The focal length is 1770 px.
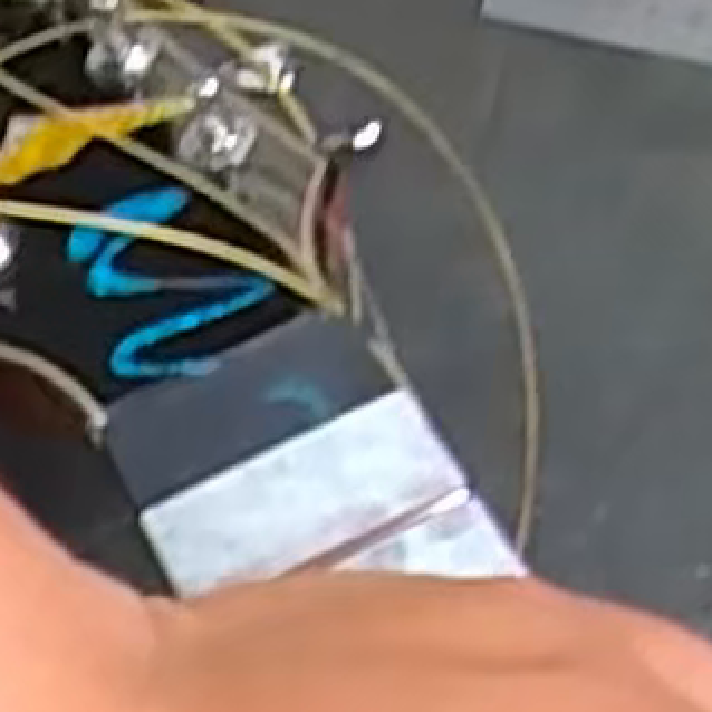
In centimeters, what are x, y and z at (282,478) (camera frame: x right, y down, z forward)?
(-1.1, 1.8, 25.2)

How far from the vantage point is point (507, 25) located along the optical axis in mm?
430

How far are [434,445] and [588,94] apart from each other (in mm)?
183

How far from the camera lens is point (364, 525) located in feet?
0.818

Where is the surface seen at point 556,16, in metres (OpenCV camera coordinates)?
(0.048, -0.081, 0.429)

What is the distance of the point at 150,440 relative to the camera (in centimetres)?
25.9

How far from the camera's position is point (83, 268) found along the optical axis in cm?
29.7

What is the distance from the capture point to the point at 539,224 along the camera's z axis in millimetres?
402

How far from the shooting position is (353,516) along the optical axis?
24.9cm

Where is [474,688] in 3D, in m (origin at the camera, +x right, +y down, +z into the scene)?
(0.013, 0.037, 0.192)

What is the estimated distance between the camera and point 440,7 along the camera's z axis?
0.431 meters

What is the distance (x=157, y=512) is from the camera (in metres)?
0.251

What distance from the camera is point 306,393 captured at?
0.853 ft
